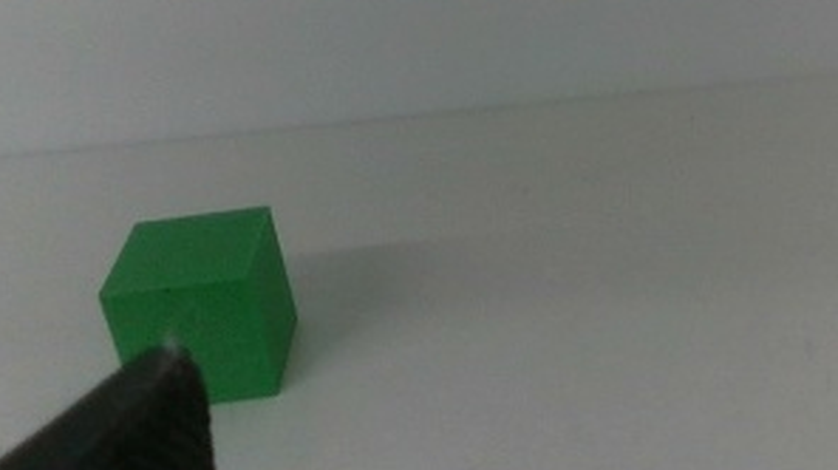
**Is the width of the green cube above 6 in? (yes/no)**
no

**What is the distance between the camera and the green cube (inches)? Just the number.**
17

